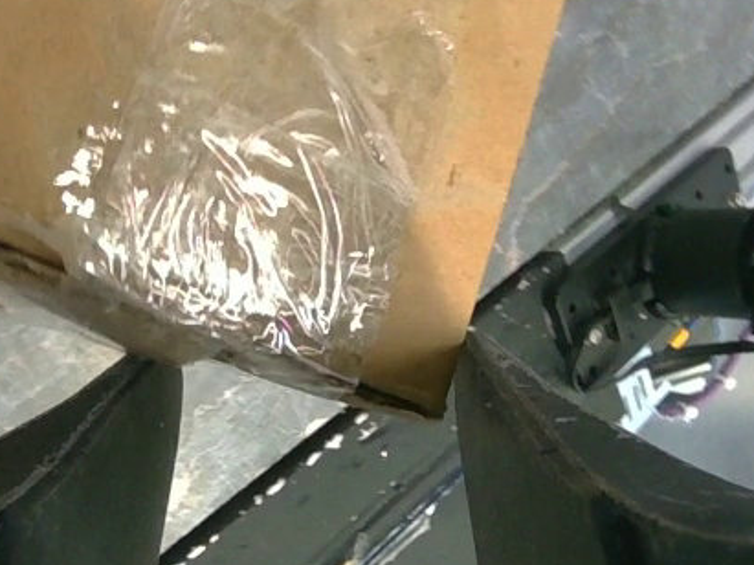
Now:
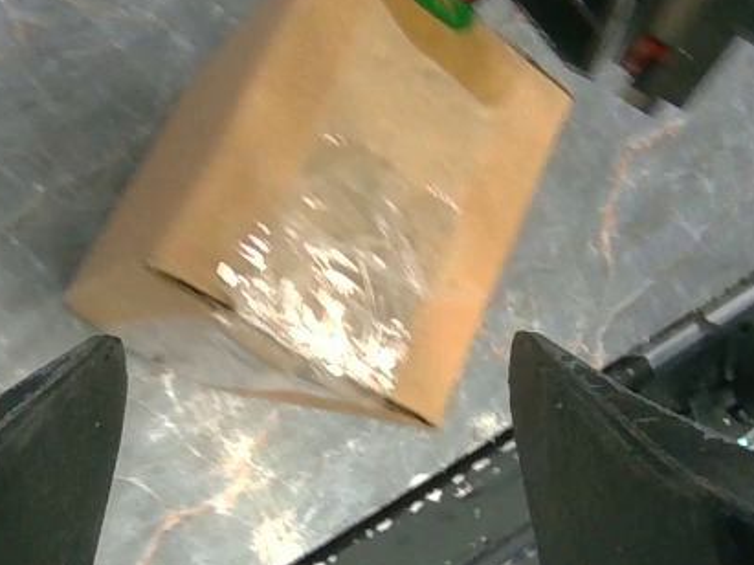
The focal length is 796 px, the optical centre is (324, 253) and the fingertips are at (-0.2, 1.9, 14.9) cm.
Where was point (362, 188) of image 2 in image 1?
[290, 14]
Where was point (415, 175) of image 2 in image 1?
out of view
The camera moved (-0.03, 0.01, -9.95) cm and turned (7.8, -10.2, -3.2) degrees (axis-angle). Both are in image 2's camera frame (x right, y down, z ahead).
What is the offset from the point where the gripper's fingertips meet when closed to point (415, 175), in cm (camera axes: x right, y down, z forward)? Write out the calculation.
Match in image 1: out of view, so can't triangulate
Depth ≈ 22.2 cm
Right of the camera = (x - centre x) * depth / focal length = (415 - 324) * 22.2 / 796 = 2.5 cm
Down from the camera = (y - centre y) * depth / focal length = (175 - 253) * 22.2 / 796 = -2.2 cm
From the fingertips = (right, down, depth) - fingertips = (2.5, -2.2, 22.2) - (-0.2, 1.9, 14.9) = (2.7, -4.1, 7.3) cm
Between the fingers? no
